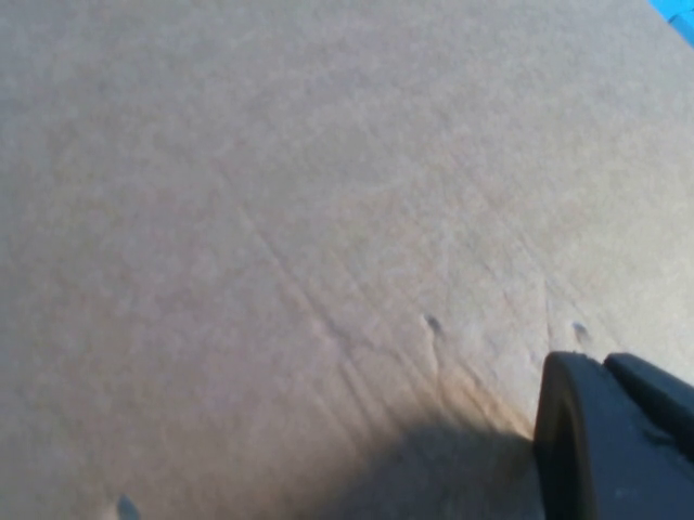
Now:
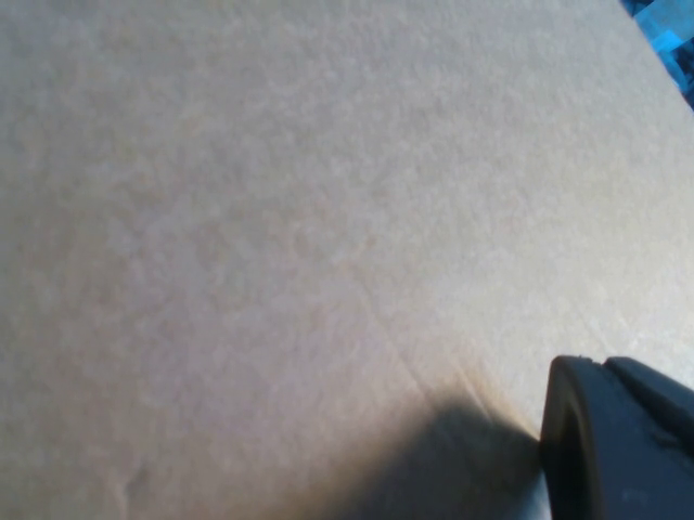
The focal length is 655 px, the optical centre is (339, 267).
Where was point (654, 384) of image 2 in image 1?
on the gripper
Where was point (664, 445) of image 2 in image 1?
on the gripper
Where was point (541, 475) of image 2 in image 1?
on the gripper
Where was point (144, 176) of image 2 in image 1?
[214, 335]
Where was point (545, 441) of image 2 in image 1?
on the gripper
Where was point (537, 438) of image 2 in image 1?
on the gripper
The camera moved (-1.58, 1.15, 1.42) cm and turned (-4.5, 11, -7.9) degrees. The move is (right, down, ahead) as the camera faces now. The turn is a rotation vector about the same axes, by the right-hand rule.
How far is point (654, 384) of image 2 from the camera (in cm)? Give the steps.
In image 1: it moves with the camera, so can't triangulate
Estimated depth: about 10.3 cm
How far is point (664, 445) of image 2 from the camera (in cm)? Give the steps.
In image 1: it moves with the camera, so can't triangulate
Estimated depth: about 8.6 cm
